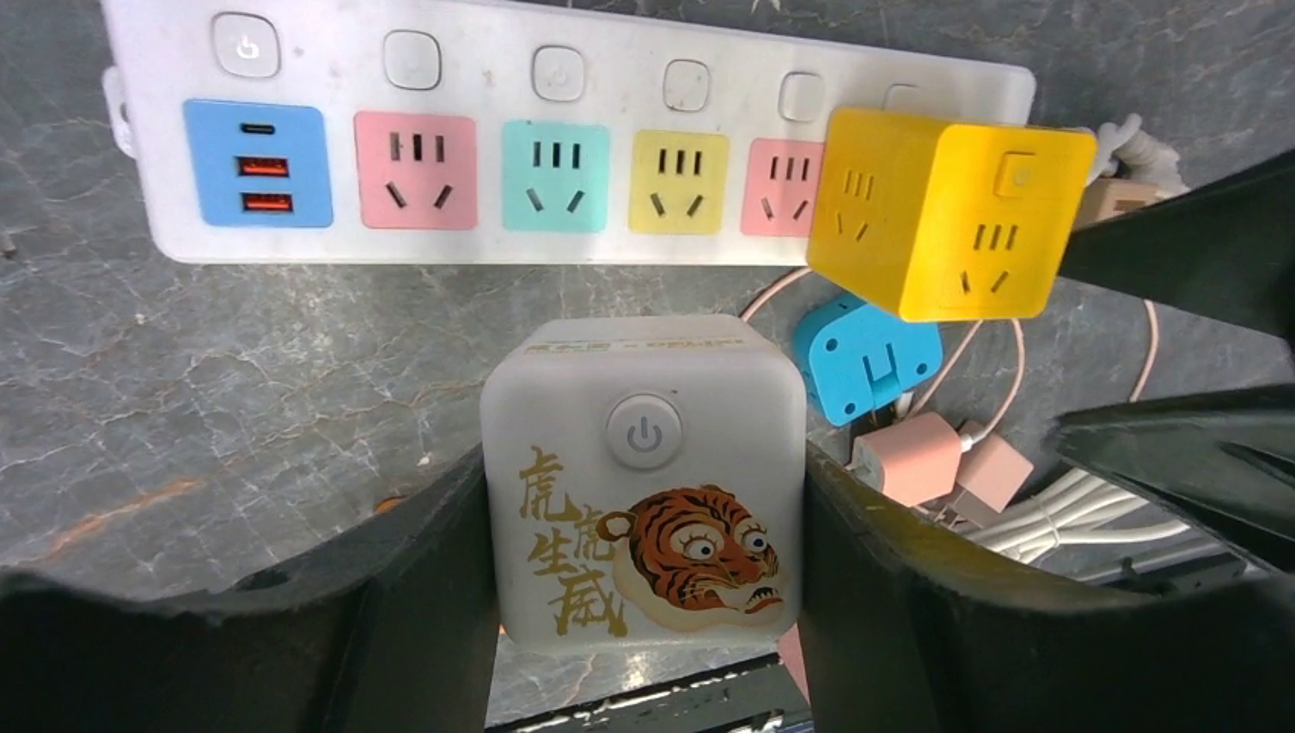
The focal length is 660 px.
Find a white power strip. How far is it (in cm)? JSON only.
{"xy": [469, 184], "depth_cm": 20.4}
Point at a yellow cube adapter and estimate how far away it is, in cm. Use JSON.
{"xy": [950, 194], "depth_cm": 18.9}
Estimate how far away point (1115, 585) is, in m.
0.461
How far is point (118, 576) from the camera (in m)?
0.247
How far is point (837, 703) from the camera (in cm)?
10.6
